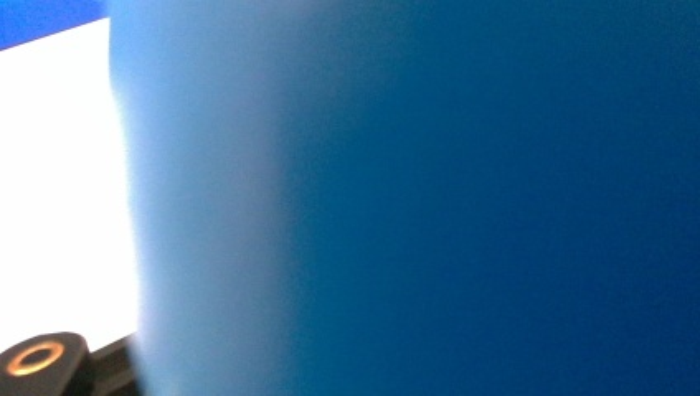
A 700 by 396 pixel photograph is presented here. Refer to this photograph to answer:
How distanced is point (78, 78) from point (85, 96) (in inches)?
1.20

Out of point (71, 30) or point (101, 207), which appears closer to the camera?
point (101, 207)

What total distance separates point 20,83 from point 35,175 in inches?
4.88

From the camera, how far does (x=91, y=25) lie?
0.358 m

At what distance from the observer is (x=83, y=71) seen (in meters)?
0.301

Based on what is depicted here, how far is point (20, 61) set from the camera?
1.014ft

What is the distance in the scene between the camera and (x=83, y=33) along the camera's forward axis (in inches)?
13.61

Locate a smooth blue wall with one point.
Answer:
[430,198]

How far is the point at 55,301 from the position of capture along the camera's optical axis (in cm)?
16.9

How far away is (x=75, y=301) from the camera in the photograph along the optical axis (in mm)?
169

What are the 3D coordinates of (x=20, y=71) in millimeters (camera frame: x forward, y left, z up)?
(298, 275, 105)

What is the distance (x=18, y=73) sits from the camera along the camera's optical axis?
29.7 centimetres

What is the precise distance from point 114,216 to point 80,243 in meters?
0.021

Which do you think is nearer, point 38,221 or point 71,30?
point 38,221

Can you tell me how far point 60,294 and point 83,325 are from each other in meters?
0.024

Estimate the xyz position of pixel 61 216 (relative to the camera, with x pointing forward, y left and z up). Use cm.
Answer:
(20.1, 16.3, -1.1)

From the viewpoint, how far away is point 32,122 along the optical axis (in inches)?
10.03
